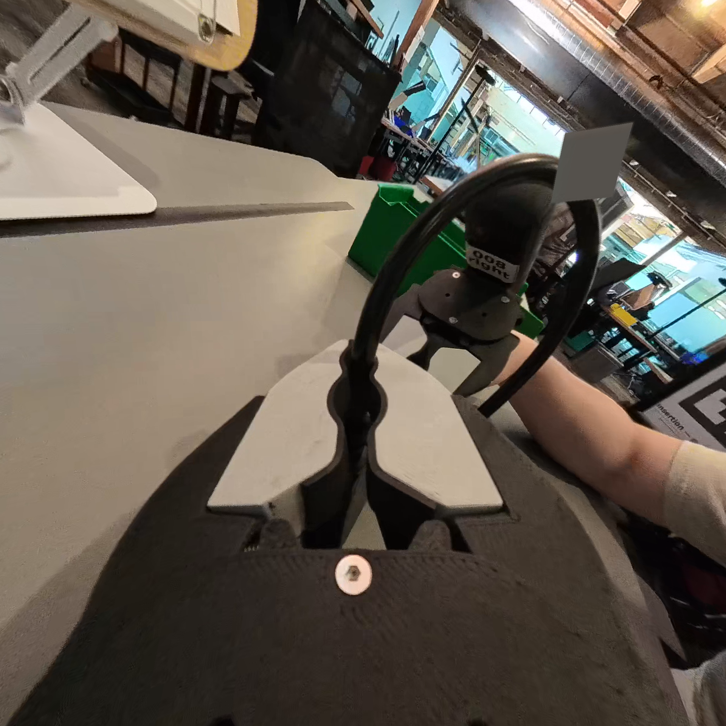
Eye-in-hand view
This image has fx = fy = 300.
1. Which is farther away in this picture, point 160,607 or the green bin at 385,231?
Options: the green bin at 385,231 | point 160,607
the green bin at 385,231
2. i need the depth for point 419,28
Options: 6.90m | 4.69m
4.69m
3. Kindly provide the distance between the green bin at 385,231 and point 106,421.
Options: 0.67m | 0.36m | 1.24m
0.36m
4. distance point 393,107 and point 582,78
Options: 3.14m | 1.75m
3.14m
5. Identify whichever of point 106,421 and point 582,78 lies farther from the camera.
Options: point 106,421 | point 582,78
point 582,78
